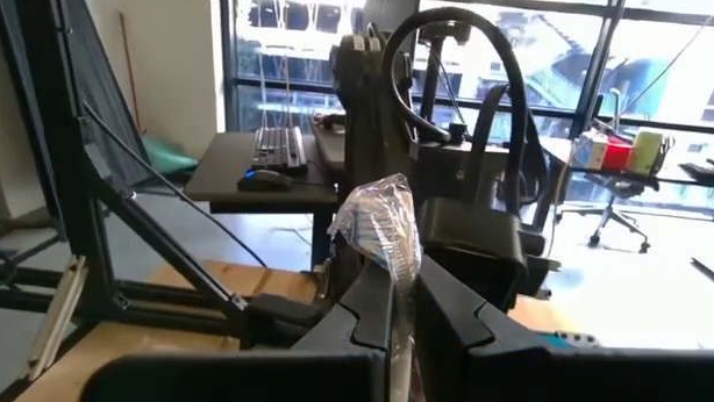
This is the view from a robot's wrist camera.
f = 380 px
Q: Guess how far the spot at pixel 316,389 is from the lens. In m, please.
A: around 0.034 m
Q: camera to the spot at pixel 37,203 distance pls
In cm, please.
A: around 251.4 cm
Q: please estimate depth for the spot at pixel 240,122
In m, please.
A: around 3.529 m
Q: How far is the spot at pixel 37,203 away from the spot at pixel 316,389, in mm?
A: around 3245 mm
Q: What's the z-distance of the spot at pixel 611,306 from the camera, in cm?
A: around 212.7 cm
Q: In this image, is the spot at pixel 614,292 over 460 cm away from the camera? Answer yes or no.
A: no
